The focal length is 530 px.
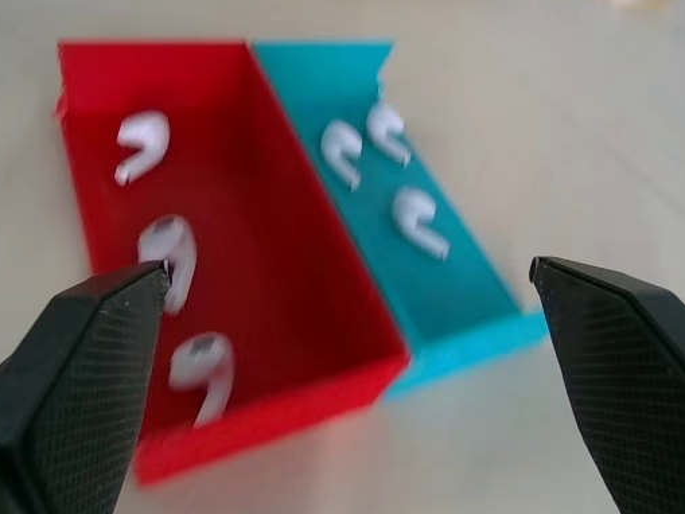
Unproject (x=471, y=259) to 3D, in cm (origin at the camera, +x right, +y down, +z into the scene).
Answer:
(5.3, 0.1, 22.1)

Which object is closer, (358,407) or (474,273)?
(358,407)

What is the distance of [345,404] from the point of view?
0.511ft

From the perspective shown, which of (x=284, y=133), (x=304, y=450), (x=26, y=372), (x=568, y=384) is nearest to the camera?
(x=26, y=372)

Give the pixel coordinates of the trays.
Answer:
(296, 288)

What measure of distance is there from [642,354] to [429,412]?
0.103m

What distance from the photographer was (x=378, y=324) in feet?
0.512

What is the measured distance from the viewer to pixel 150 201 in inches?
7.73

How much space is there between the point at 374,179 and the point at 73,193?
122mm

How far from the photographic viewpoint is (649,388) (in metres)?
0.070

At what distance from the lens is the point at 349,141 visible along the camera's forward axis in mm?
234

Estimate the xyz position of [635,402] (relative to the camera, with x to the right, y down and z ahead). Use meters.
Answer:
(0.040, 0.020, 0.073)

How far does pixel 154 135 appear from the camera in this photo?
20.1 centimetres

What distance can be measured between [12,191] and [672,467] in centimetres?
20.1

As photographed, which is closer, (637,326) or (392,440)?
(637,326)

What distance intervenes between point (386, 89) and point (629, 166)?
149 millimetres

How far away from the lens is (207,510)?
13.7 centimetres

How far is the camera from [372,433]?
0.162 metres
